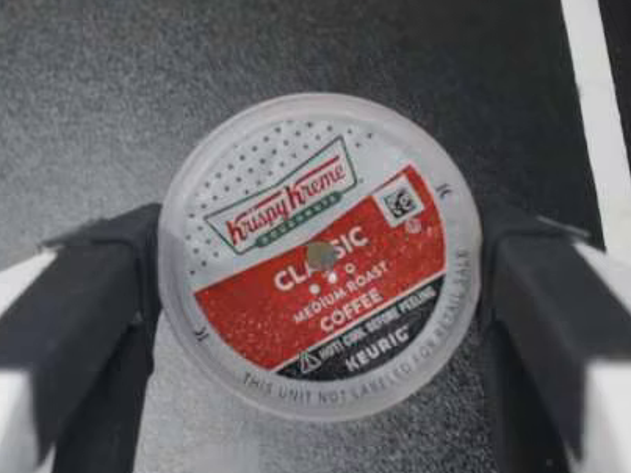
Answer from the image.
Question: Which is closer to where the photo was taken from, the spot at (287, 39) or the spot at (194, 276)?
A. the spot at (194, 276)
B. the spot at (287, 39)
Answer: A

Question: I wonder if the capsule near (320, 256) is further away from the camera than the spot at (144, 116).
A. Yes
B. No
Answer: B

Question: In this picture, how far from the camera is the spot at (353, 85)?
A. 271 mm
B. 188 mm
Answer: A

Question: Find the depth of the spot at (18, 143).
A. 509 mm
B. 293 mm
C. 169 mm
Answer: B

